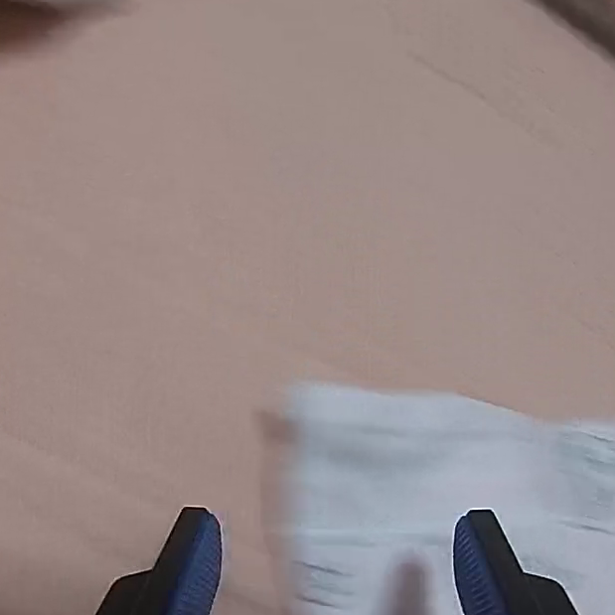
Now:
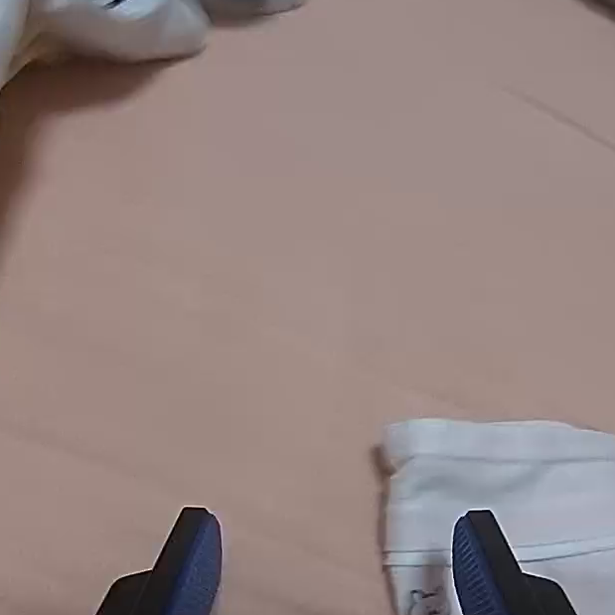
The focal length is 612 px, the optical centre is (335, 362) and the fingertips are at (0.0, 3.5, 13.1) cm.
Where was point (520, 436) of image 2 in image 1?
[426, 409]
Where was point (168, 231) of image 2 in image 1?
[71, 181]
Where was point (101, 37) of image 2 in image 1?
out of view
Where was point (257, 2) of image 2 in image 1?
out of view
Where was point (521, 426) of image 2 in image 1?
[425, 399]
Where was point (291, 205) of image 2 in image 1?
[201, 161]
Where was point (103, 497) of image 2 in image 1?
[3, 466]
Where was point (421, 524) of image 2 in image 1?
[328, 498]
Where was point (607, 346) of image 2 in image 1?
[512, 322]
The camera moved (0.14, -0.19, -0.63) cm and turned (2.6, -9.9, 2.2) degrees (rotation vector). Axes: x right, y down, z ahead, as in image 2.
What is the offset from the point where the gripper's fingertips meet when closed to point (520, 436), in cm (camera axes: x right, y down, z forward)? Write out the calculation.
Same point in image 1: (426, 409)
Lens distortion: too large to triangulate
Estimated depth ≈ 18.3 cm
Right of the camera ≈ 5.7 cm
Down from the camera ≈ 2.3 cm
From the fingertips = (right, down, depth) − fingertips = (5.7, 2.3, 18.3) − (0.0, 3.5, 13.1) = (5.7, -1.2, 5.2) cm
If I closed now, would that point be between the fingertips? no
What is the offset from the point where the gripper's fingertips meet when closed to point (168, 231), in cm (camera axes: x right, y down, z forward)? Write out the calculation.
Same point in image 1: (71, 181)
Lens distortion: too large to triangulate
Estimated depth ≈ 19.0 cm
Right of the camera ≈ -5.4 cm
Down from the camera ≈ -4.2 cm
From the fingertips = (right, down, depth) − fingertips = (-5.4, -4.2, 19.0) − (0.0, 3.5, 13.1) = (-5.4, -7.7, 5.9) cm
If I closed now, would that point be between the fingertips? no
